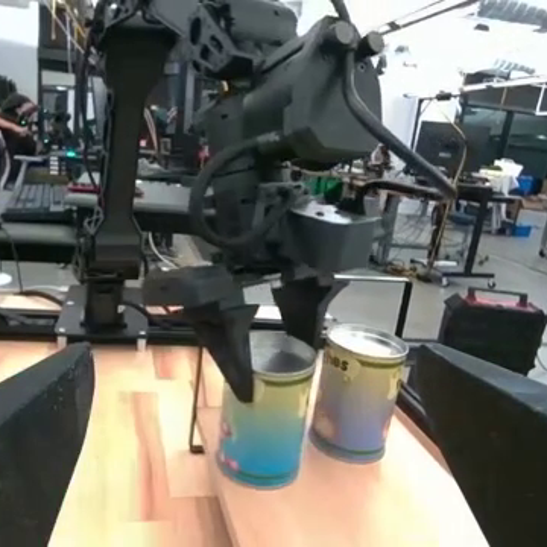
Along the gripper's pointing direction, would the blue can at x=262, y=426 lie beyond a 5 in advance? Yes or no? Yes.
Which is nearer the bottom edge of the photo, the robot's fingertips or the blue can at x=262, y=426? The blue can at x=262, y=426.
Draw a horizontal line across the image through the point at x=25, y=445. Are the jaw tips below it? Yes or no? No.
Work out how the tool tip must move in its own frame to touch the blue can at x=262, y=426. Right 0.9 in, then down 6.8 in, then forward 7.9 in.
